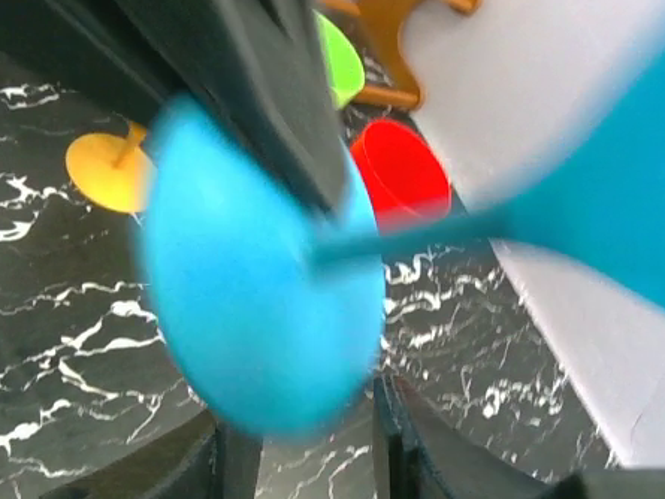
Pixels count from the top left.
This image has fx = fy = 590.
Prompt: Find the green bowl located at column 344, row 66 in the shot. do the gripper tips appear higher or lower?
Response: lower

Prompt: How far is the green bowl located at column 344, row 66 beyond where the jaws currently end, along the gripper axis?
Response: about 35.2 centimeters

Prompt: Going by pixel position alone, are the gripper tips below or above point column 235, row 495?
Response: above

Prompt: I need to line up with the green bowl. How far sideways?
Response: 0.9 centimeters right

